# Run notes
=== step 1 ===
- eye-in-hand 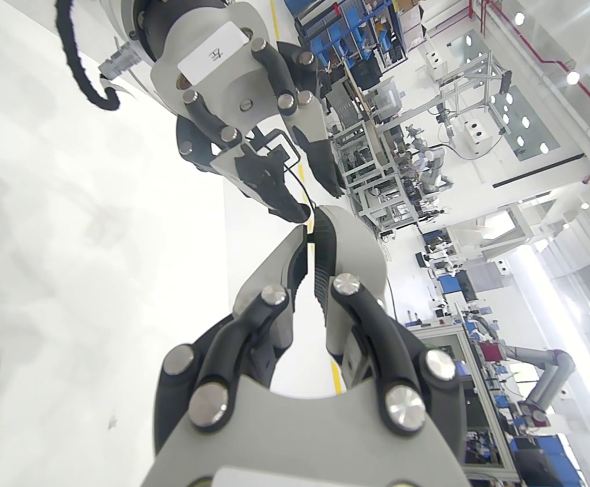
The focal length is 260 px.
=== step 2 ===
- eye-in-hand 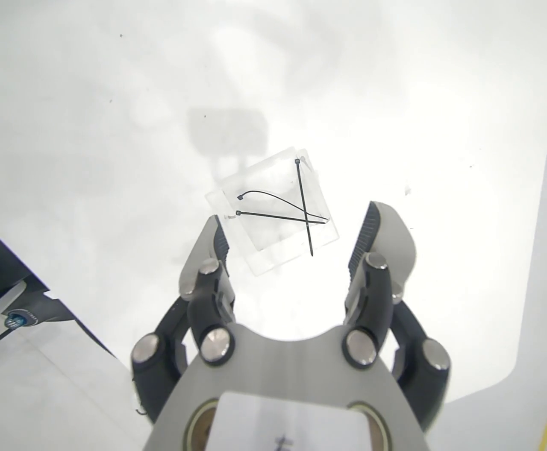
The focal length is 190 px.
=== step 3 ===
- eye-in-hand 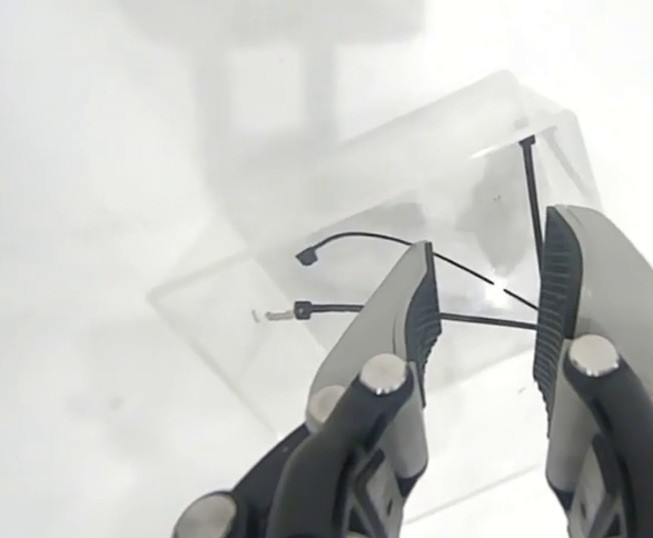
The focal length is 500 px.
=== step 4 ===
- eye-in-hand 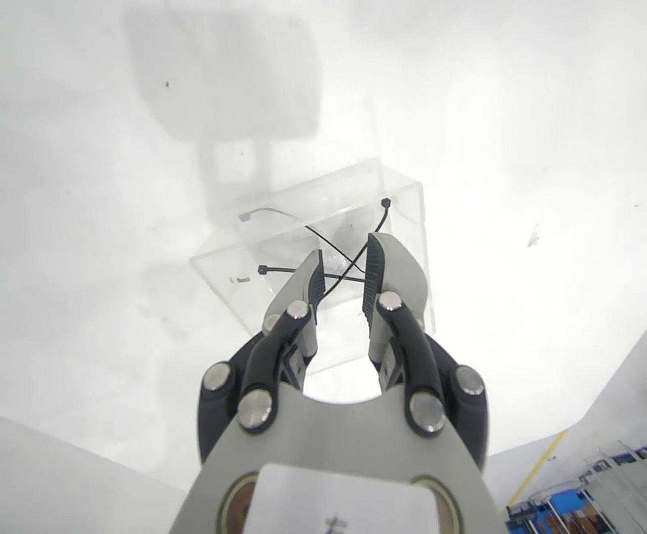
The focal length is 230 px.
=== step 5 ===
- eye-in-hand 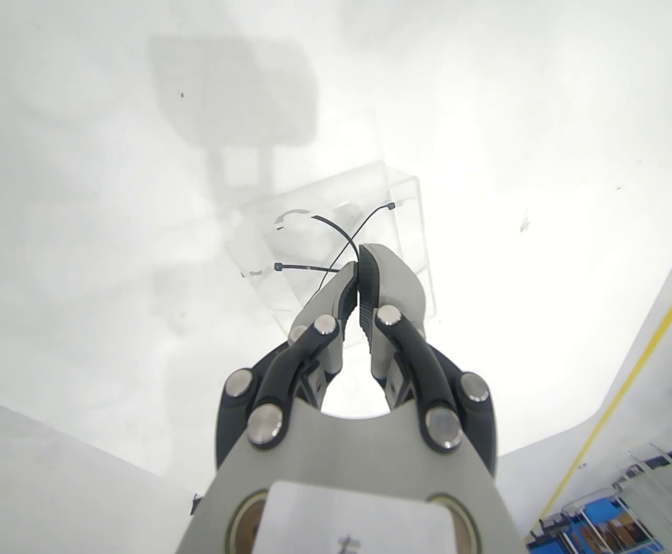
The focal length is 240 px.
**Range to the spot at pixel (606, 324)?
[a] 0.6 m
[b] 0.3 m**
b

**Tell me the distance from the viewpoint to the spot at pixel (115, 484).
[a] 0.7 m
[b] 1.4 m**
b

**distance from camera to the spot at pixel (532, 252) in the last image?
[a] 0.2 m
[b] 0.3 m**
a

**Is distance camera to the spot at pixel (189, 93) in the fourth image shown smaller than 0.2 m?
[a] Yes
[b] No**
a

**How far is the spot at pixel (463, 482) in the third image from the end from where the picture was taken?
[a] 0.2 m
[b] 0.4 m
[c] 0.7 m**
a

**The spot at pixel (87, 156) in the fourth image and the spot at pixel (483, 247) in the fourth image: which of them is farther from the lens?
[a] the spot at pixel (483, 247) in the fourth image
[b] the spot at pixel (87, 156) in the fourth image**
a

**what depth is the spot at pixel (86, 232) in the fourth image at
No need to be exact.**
0.1 m

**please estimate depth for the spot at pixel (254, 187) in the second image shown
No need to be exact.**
0.2 m

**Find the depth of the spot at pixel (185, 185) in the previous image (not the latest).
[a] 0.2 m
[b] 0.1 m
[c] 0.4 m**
b

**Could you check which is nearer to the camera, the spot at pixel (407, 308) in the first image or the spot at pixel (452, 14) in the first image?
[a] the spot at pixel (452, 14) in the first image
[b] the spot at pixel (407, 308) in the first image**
b

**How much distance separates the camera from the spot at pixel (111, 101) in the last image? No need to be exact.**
0.1 m

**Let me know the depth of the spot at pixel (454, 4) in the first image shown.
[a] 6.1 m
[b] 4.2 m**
a

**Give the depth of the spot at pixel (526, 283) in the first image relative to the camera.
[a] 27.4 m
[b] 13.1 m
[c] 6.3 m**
c

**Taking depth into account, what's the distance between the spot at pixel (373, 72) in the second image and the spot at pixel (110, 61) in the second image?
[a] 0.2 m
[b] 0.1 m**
a

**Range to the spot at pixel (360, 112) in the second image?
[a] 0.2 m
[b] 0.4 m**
a

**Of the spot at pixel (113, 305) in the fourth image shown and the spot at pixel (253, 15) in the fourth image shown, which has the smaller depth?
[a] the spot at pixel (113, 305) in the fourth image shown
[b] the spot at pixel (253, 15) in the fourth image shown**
b

